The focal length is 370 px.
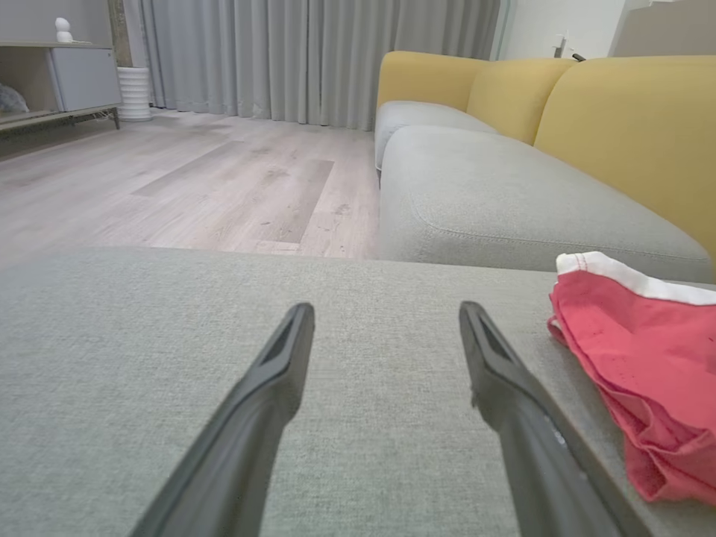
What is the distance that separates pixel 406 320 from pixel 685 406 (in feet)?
0.537

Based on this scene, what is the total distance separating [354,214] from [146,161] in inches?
46.14

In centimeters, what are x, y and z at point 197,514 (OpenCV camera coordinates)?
(-2.3, 3.5, 5.2)

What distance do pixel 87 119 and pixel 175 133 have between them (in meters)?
0.678

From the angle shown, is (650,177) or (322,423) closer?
(322,423)

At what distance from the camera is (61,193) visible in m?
1.444

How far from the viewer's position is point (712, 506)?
14.5 centimetres

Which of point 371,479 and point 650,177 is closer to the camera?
point 371,479

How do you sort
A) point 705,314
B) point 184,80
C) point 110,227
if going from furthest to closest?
point 184,80 → point 110,227 → point 705,314

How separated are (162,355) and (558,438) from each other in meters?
0.223

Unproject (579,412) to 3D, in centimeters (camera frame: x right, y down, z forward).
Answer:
(12.4, 8.1, 19.1)

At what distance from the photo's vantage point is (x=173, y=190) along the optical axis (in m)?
1.565

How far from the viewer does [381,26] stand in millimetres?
3067

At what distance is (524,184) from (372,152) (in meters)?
1.968

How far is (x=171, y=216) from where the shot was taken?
4.370 ft

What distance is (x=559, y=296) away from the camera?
22.2 centimetres

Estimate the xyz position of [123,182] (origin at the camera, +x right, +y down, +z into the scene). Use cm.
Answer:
(-98.8, -36.4, 160.2)

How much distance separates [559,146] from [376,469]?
4.630 ft

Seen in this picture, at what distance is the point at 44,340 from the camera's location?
234mm

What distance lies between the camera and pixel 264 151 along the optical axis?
2346mm

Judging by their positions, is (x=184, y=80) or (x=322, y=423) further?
(x=184, y=80)

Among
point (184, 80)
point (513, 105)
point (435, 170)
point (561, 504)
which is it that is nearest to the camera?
point (561, 504)

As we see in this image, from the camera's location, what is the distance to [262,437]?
0.069 metres
